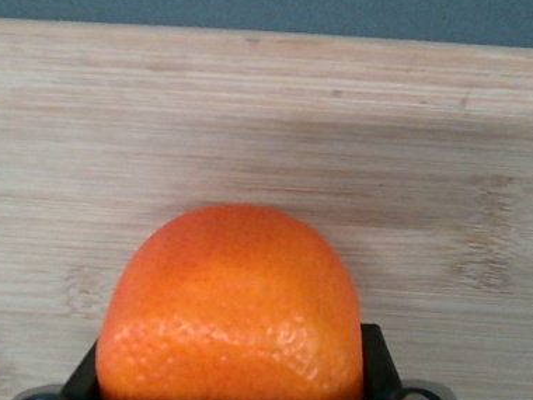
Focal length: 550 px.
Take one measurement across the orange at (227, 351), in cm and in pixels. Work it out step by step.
Actual span: about 6.1 cm
Opposite edges: (97, 351), (361, 351)
Span in pixels = 361 - 97 = 264 px
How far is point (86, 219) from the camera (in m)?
0.165
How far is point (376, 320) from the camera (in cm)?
17.0
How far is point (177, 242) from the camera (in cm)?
13.1
